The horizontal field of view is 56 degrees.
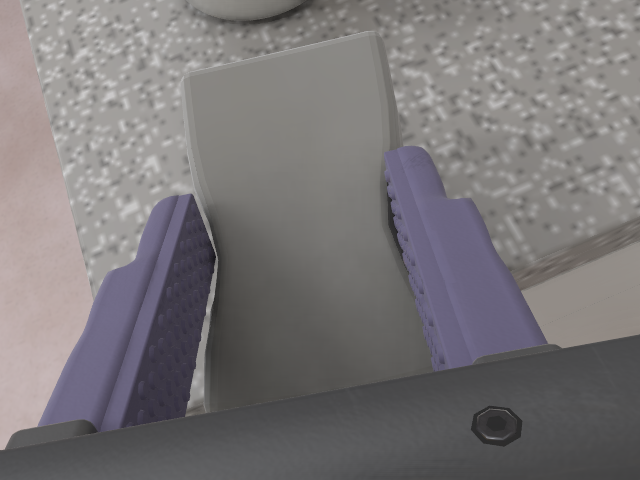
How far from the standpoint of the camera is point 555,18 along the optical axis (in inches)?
9.56

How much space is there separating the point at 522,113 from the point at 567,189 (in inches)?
1.38

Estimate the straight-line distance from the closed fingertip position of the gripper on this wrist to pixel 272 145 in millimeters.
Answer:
20

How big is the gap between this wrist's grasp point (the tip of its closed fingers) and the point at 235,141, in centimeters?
2.6

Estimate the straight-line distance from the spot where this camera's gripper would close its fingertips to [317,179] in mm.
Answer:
9

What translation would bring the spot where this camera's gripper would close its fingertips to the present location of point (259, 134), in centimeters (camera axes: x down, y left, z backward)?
(-2.0, 1.0, -1.0)

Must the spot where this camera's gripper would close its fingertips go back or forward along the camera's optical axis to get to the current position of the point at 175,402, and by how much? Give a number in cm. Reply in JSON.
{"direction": "back", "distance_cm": 4.3}

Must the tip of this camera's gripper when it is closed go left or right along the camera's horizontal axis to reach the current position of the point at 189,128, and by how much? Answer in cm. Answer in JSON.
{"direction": "left", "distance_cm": 3.0}

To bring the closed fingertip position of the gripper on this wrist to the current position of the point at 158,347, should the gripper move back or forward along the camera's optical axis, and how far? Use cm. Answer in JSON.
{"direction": "back", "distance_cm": 4.5}

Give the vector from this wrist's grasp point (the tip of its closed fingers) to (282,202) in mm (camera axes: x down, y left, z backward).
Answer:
(-1, 4, -2)

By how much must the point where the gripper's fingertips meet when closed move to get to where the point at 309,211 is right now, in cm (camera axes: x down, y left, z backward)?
(0.1, -0.3, 0.0)

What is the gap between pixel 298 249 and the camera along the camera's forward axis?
15.0 cm

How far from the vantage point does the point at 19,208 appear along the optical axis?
1.29 m

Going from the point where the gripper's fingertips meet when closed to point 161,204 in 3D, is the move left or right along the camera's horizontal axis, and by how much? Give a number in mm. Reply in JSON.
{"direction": "left", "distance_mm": 32}

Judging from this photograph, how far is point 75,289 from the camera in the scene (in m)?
1.21

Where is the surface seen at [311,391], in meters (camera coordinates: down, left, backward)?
(0.034, 0.002, -0.136)

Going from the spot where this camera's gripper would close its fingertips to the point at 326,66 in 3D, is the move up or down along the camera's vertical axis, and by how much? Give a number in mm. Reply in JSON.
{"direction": "up", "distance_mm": 39}

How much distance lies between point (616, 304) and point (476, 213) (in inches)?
13.68

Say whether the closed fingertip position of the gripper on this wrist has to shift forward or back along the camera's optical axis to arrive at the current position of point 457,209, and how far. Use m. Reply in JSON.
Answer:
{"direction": "back", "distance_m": 0.037}
